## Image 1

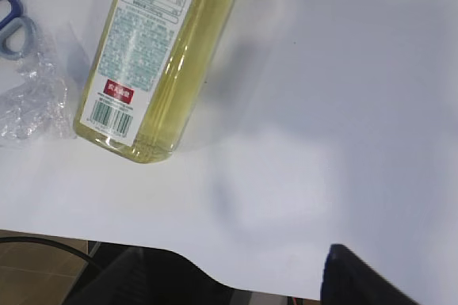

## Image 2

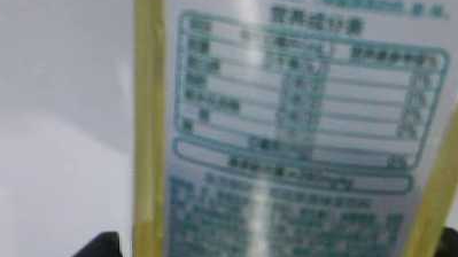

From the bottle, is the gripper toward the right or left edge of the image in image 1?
right
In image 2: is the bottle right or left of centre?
right
